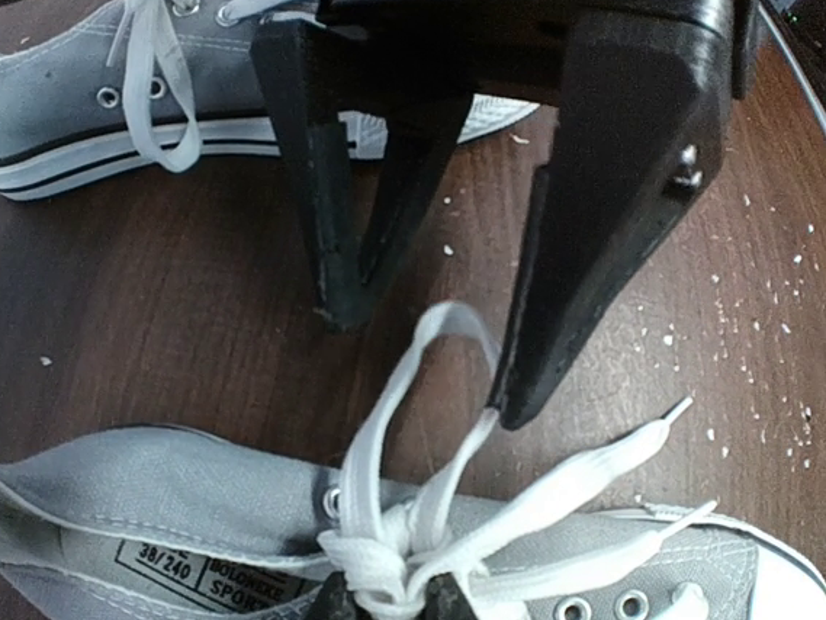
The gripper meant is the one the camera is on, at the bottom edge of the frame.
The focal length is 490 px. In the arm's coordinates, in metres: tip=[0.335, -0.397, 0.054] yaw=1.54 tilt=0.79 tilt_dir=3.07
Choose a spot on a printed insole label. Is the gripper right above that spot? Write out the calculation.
Printed insole label: at (217, 584)
Spot straight below the gripper: (390, 595)
Offset right in the picture ≈ -0.037 m
Offset up in the picture ≈ 0.000 m
Picture right, in the arm's axes = (cos(yaw), sin(yaw)) = (cos(1.54), sin(1.54)) = (0.031, 1.000)
Picture up, in the arm's axes = (-sin(yaw), cos(yaw)) = (-1.000, 0.031)
Move = offset right · picture right + offset up · picture up = -0.037 · (0.031, 1.000) + 0.000 · (-1.000, 0.031) = (-0.001, -0.037) m
Goal = tip + move = (0.335, -0.397) + (-0.001, -0.037) = (0.334, -0.434) m
Distance to move = √((-0.001)² + (-0.037)²) = 0.037 m
Lined up (within 0.02 m)? 0.037 ≥ 0.02, so no
